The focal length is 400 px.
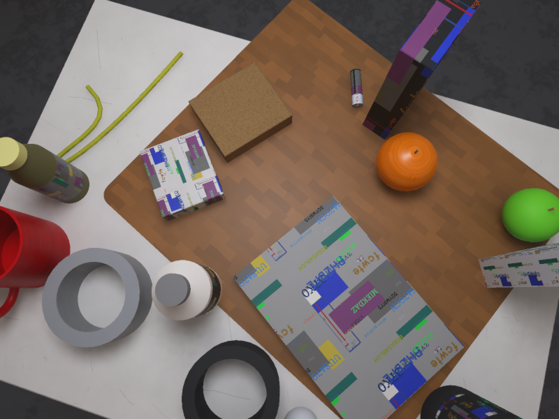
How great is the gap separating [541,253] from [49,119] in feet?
1.960

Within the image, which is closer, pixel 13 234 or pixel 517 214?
pixel 517 214

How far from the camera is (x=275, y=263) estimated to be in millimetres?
482

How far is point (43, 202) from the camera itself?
51.1 centimetres

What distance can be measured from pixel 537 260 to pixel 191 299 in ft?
1.097

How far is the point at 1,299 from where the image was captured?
48.7 centimetres

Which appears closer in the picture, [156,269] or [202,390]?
[202,390]

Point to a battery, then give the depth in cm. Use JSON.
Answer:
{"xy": [356, 88], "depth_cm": 52.6}

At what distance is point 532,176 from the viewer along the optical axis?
51.7cm

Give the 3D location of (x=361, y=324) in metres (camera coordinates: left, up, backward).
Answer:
(-0.096, -0.134, -0.467)

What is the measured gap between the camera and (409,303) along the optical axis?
1.549 ft

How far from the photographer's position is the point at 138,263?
0.481 metres

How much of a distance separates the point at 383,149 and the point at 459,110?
14.6 centimetres

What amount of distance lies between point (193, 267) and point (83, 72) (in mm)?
339

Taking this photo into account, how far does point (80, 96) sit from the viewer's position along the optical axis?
54.1cm

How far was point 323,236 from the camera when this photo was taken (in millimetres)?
488

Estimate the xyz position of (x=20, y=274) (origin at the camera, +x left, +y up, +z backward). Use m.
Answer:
(0.272, -0.068, -0.420)

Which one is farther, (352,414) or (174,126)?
(174,126)

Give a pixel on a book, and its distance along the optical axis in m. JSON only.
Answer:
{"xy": [348, 314], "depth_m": 0.470}
